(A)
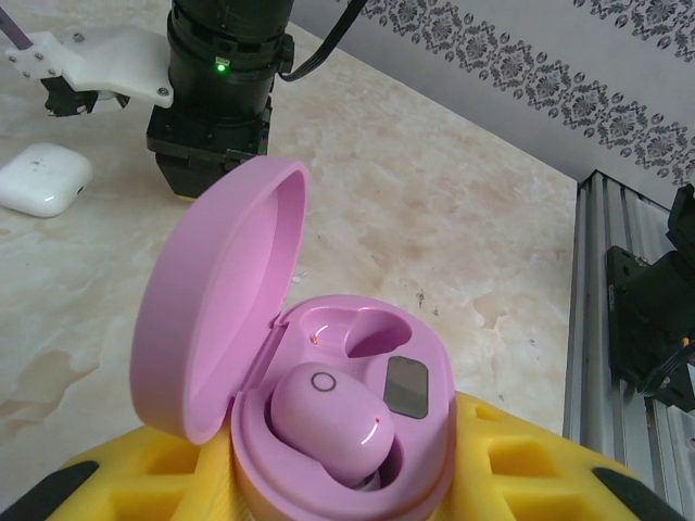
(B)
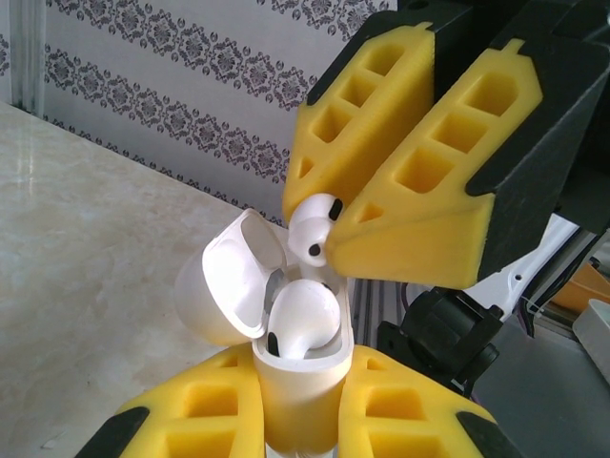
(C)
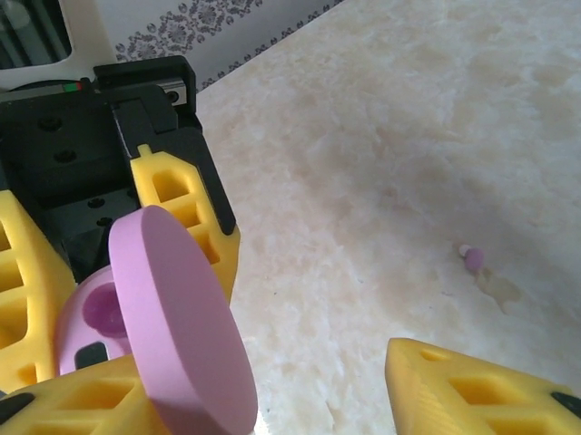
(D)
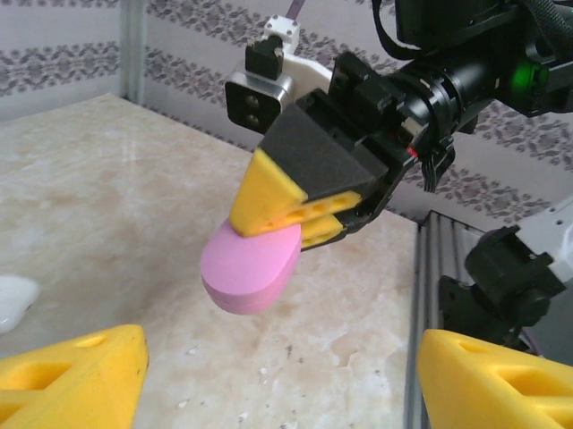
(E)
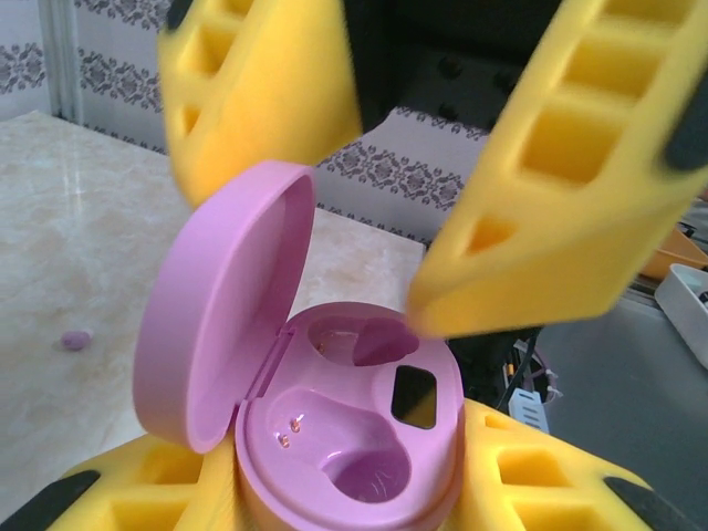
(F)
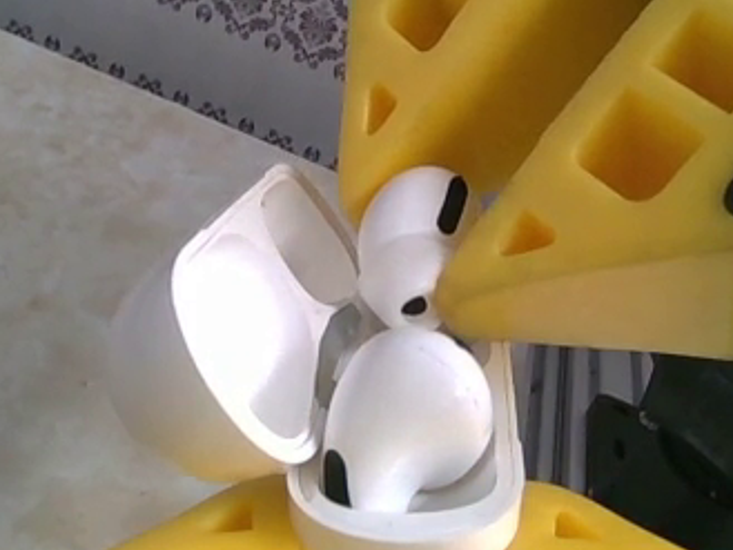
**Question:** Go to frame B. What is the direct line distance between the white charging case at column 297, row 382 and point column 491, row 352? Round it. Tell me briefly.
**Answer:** ~13 in

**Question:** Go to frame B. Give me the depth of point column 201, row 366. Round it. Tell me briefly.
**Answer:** 3 in, roughly.

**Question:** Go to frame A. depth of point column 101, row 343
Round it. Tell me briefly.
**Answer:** 9 in from the camera.

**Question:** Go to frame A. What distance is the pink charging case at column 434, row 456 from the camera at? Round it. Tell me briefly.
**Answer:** It's roughly 3 in from the lens.

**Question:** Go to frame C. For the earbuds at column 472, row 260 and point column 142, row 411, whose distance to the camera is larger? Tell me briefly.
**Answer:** The earbuds at column 472, row 260 is deeper.

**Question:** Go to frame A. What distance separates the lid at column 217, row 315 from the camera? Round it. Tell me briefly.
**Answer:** Depth: 3 in.

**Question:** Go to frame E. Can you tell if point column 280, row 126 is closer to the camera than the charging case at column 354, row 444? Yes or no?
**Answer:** No.

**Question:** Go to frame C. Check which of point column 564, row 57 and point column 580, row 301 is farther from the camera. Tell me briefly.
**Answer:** Probably point column 564, row 57.

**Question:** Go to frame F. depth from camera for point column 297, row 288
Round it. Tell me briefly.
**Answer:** The camera is 4 in from point column 297, row 288.

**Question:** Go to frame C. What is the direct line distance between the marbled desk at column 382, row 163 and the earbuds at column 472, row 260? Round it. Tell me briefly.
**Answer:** About 6 in apart.

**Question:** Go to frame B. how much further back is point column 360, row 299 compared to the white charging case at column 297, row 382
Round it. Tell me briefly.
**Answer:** 20 in behind.

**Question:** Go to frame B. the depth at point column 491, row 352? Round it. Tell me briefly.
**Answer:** Roughly 14 in.

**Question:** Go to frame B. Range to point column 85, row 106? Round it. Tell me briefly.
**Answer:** I'd estimate 28 in.

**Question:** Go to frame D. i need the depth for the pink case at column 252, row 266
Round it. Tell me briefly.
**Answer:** Roughly 6 in from the viewpoint.

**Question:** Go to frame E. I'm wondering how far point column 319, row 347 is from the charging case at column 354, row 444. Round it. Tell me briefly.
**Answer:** 1 in or so.

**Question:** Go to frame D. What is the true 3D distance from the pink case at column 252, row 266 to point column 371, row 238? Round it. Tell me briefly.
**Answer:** Roughly 18 in in a straight line.

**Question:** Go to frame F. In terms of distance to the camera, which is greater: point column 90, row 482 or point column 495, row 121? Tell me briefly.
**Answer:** Point column 90, row 482 is further.

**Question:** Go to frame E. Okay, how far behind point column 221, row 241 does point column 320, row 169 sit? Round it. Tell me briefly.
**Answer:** Point column 320, row 169 is 28 in farther back.

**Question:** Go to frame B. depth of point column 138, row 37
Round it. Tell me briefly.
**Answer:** Close to 25 in.

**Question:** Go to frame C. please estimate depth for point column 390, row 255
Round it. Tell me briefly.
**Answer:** About 15 in from the camera.

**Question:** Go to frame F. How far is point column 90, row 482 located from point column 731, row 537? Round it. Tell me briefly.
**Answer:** 11 in

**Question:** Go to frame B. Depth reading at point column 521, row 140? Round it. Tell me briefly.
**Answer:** I'd estimate 3 in.

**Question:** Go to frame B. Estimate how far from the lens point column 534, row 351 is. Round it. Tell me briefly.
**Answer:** The camera is 24 in from point column 534, row 351.

